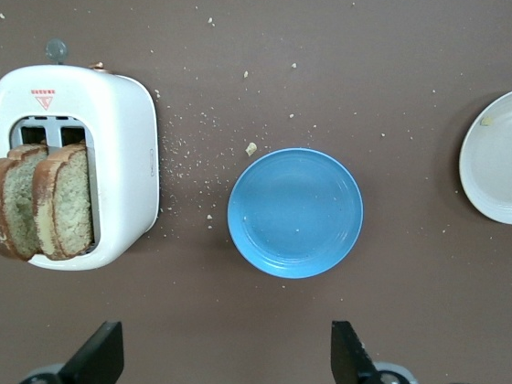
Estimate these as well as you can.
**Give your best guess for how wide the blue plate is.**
Around 0.200 m.

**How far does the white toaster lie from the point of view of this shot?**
Around 0.389 m.

